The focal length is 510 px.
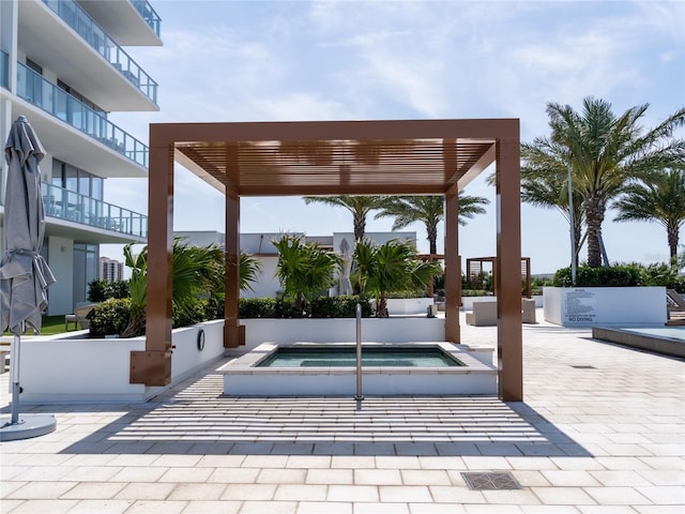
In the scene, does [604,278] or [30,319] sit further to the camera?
[604,278]

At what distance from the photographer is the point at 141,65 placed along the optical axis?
76.8 feet

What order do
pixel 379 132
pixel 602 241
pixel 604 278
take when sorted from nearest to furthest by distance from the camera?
pixel 379 132, pixel 604 278, pixel 602 241

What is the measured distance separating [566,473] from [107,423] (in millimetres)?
4802

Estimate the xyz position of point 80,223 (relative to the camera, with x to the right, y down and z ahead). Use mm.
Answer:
(-9188, -1184, 17891)

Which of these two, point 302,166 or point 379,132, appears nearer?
point 379,132

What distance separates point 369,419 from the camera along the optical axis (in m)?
5.91

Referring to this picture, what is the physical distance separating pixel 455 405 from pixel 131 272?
5.37 m

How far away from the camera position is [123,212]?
21406mm

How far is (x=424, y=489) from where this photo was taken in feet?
12.8

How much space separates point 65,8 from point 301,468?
735 inches

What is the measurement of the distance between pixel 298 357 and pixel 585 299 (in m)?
13.9

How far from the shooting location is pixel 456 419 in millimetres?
5883

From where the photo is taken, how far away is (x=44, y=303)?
5.70 metres

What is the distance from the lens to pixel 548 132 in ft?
72.6

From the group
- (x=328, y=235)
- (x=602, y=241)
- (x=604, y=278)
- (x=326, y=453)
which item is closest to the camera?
(x=326, y=453)

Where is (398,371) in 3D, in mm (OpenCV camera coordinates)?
(790, 1603, 7168)

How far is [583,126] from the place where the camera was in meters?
20.5

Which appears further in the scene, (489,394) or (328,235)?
(328,235)

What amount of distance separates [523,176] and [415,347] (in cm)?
1606

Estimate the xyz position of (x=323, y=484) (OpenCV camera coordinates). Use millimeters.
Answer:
(-147, 1787, 4004)

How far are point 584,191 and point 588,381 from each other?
15.6 metres

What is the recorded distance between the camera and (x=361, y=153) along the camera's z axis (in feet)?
25.6
